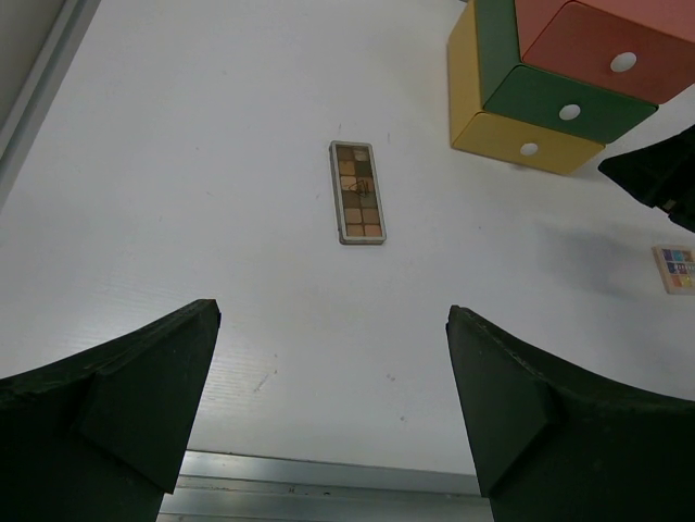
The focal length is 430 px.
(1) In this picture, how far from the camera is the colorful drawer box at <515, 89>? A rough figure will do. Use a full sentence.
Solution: The depth of the colorful drawer box at <515, 89> is 46 centimeters.
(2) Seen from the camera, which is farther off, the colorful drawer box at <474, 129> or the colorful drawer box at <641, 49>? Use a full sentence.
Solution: When the colorful drawer box at <474, 129> and the colorful drawer box at <641, 49> are compared by camera distance, the farther is the colorful drawer box at <474, 129>.
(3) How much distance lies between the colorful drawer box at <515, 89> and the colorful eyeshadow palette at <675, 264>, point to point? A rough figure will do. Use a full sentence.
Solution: The colorful drawer box at <515, 89> and the colorful eyeshadow palette at <675, 264> sit about 37 centimeters from each other.
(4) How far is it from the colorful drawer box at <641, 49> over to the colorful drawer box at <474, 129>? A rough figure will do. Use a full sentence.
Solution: From the colorful drawer box at <641, 49> to the colorful drawer box at <474, 129> it is 18 centimeters.
